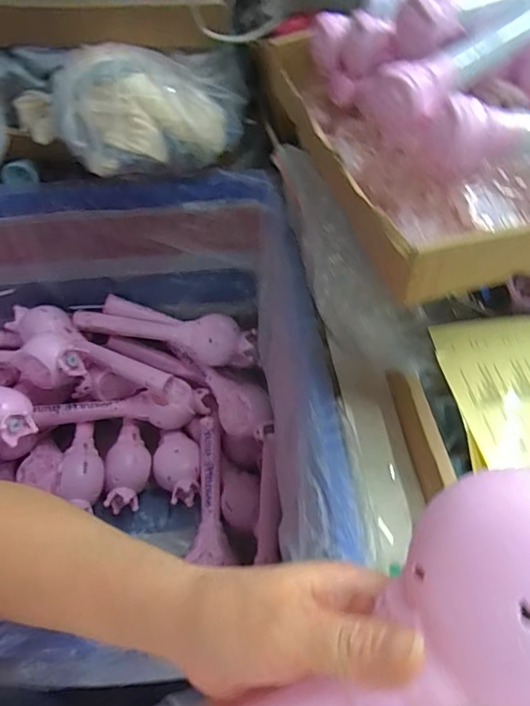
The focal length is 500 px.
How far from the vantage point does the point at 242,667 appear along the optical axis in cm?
20.4

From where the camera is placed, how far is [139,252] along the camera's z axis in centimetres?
80.5

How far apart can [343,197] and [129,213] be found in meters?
0.405

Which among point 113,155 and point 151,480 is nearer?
point 113,155

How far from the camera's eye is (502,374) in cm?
42.5

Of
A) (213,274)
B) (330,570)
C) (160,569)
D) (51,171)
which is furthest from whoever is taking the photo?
(213,274)

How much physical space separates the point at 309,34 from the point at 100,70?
0.259 meters

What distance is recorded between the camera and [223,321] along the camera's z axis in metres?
0.823

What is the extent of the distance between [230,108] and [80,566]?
1.944ft

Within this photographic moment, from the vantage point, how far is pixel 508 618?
163mm

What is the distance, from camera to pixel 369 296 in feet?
1.521

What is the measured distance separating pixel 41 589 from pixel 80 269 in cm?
62.9

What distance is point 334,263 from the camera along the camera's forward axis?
0.491 metres

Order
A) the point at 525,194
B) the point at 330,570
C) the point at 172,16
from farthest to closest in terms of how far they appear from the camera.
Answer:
the point at 172,16 > the point at 525,194 > the point at 330,570

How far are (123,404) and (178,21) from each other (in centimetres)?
55.7

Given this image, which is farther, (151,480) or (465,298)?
(151,480)

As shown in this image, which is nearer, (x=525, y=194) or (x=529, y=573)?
(x=529, y=573)

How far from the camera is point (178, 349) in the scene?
0.875m

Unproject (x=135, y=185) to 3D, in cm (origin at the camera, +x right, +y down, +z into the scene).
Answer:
(-18.9, -24.4, 72.4)

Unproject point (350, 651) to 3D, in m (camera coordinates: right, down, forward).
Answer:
(0.032, 0.111, 0.184)

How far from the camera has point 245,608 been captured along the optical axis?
207 mm

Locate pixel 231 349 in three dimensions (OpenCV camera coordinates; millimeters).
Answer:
(-56, -5, 827)

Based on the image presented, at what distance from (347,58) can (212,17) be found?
0.250 metres
